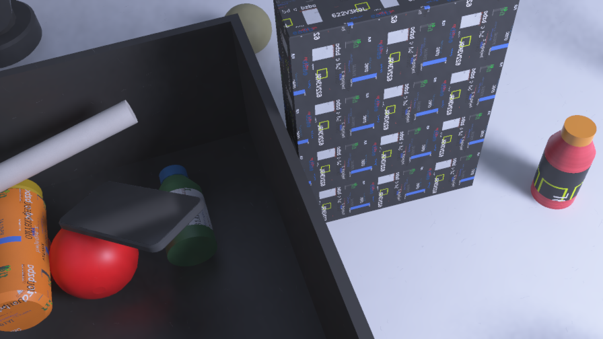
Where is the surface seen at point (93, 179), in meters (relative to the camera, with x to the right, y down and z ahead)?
(-0.241, 0.011, 0.755)

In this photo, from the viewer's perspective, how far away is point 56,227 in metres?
0.716

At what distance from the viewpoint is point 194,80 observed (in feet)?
2.302

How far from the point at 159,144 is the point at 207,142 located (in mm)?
58

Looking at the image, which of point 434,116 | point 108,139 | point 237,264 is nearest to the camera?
point 434,116

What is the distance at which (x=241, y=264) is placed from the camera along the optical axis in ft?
2.214

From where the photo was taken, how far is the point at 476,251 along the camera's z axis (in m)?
0.674

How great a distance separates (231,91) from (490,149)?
30.5 centimetres

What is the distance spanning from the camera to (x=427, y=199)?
71.7 centimetres

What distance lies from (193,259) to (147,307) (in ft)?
0.212

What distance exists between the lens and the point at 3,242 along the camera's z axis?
1.960ft

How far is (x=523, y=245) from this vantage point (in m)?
0.676

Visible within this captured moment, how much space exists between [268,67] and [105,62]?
26.3cm

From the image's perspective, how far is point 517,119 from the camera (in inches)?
30.84

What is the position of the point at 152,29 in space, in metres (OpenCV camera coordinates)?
(-0.211, -0.198, 0.923)

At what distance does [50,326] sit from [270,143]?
0.283 metres

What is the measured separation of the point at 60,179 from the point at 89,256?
0.184 meters

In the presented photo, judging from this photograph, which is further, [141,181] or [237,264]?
[141,181]

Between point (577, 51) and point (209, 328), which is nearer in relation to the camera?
point (209, 328)

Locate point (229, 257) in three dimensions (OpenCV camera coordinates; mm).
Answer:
(-75, 92, 681)

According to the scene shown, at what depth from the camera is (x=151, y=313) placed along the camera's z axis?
646 millimetres

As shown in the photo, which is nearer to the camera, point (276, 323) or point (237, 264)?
point (276, 323)

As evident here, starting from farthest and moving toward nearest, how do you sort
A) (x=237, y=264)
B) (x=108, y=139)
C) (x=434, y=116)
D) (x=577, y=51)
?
(x=577, y=51), (x=108, y=139), (x=237, y=264), (x=434, y=116)
